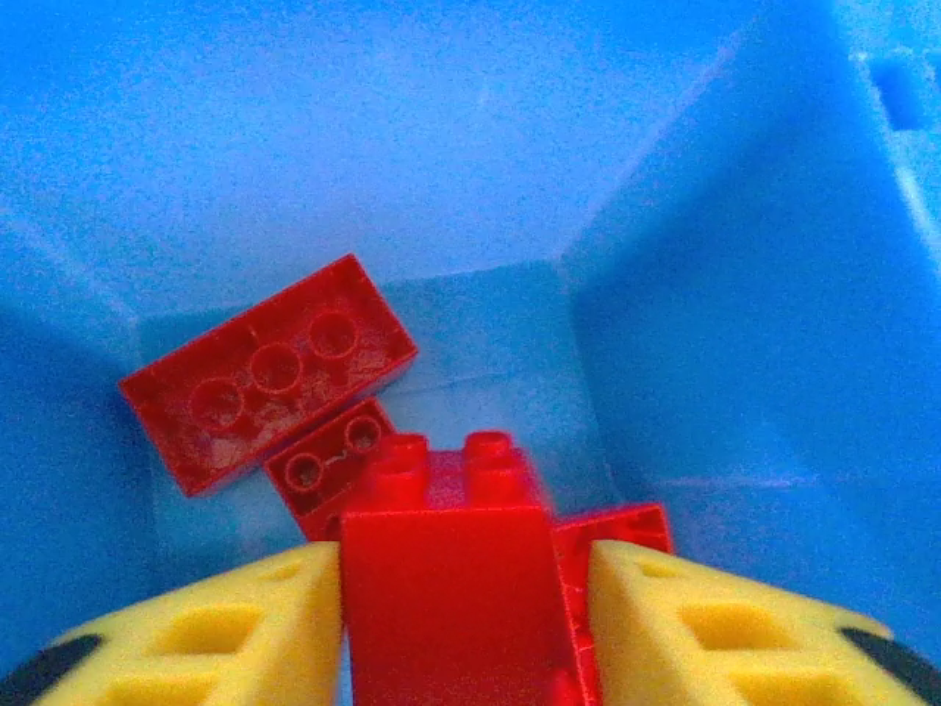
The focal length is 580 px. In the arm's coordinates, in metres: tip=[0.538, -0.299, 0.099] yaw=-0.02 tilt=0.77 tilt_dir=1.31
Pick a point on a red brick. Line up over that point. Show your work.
Red brick: at (449, 603)
Where the gripper would land: (467, 573)
Gap right in the picture ≈ -0.004 m
Gap up in the picture ≈ -0.004 m
Picture right, in the arm's axes = (cos(yaw), sin(yaw)) = (cos(-0.02), sin(-0.02)) = (1.000, -0.020)
Picture up, in the arm's axes = (-sin(yaw), cos(yaw)) = (0.020, 1.000)
Move = gap right * picture right + gap up * picture up = -0.004 * (1.000, -0.020) + (-0.004) * (0.020, 1.000) = (-0.004, -0.004) m
Target = tip + move = (0.538, -0.299) + (-0.004, -0.004) = (0.534, -0.303) m
Length of the move = sqrt((-0.004)^2 + (-0.004)^2) = 0.006 m
Lined up already (within 0.02 m)? 0.006 < 0.02, so yes
